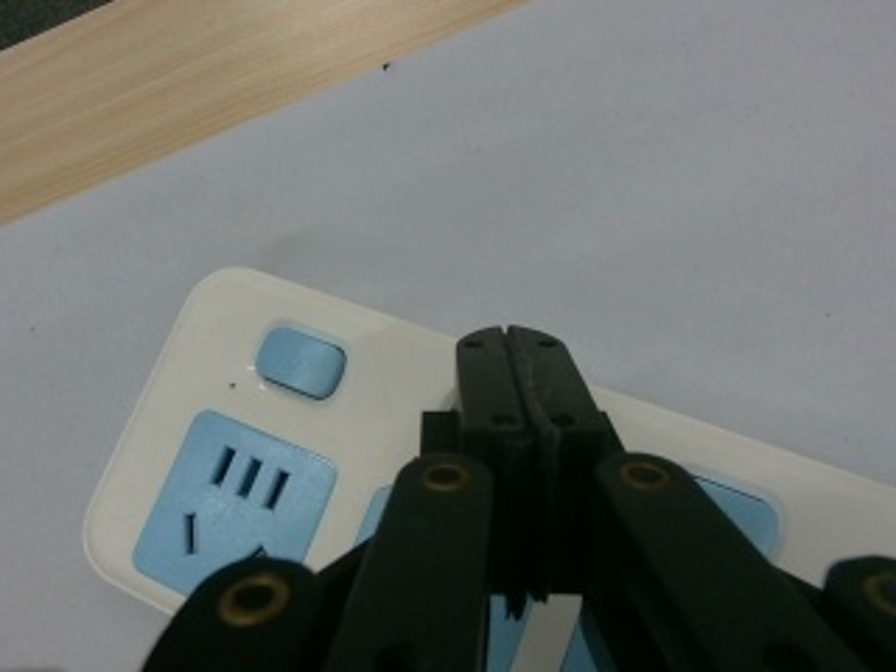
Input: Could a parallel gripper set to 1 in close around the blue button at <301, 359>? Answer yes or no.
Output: yes
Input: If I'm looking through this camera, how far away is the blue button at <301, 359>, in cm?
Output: 12.3 cm
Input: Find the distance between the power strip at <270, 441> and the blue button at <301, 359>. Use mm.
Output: 17 mm
